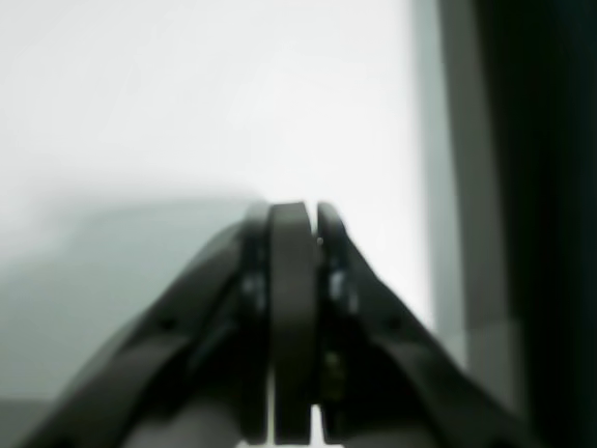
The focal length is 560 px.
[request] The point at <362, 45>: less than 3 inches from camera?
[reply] no
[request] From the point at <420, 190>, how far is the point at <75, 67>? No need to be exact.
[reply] A string stretched from the point at <420, 190> to the point at <75, 67> would measure 3 inches.
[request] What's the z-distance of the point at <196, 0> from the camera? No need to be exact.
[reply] The point at <196, 0> has a depth from the camera of 5 inches.
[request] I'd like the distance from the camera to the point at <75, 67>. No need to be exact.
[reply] The estimated depth of the point at <75, 67> from the camera is 5 inches.
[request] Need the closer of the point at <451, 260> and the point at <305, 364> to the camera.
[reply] The point at <451, 260> and the point at <305, 364> differ in depth, and the closer of them is the point at <305, 364>.
